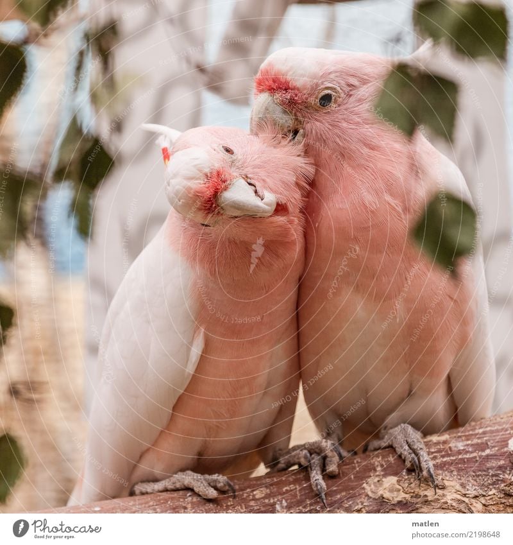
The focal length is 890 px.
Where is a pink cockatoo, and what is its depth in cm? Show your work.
Position in the image: (374, 266)
Edge pixels: (326, 51), (435, 488)
Apparent size = sqrt((435 - 326)^2 + (488 - 51)^2) = 450 px
Real size ≈ 25.0 cm
Depth = focal length * real size / apparent size = 890 * 25.0 / 450 = 49.4 cm
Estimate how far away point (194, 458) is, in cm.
52.2
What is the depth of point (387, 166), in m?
0.484
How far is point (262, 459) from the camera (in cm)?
53.5
